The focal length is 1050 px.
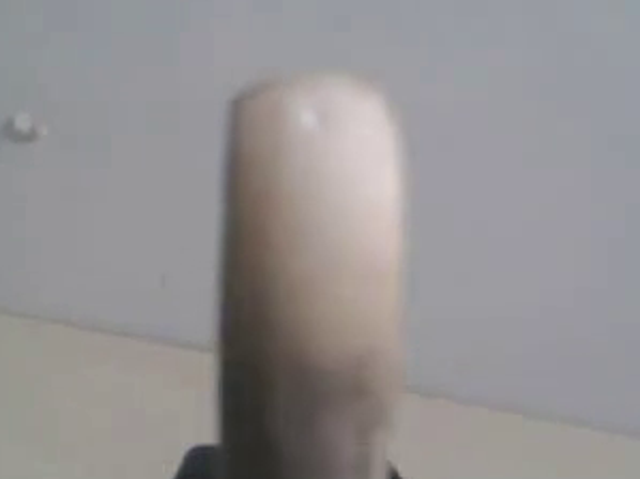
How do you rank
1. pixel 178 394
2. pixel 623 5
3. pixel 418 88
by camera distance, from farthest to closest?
pixel 178 394 → pixel 418 88 → pixel 623 5

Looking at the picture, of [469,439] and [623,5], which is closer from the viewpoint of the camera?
[623,5]

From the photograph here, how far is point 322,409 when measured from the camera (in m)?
0.071

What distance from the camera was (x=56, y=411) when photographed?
56.4 cm

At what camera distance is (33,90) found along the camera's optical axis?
1.930ft

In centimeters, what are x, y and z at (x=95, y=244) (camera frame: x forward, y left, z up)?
(62.0, 13.3, -0.3)

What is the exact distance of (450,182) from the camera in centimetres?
53.2

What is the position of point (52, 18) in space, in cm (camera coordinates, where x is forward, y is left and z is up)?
(56.5, 14.4, 12.0)

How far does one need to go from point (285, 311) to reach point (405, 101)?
460 millimetres

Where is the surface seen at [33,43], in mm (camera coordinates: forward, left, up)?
(576, 158, 108)

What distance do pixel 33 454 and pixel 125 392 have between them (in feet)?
0.227

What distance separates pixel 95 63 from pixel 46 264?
13.9 cm

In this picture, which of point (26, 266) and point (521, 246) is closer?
point (521, 246)

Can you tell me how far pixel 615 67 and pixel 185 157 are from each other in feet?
0.752

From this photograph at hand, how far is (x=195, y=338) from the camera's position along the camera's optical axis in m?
0.626

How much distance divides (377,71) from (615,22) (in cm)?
11.3

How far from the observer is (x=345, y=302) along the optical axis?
0.068 metres

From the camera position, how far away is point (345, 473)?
74 mm

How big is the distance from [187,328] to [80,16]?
0.626 ft

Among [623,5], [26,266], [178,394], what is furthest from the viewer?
[26,266]

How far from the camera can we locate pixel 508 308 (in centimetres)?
55.2

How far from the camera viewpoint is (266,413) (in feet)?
0.235

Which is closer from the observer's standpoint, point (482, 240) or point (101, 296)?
point (482, 240)
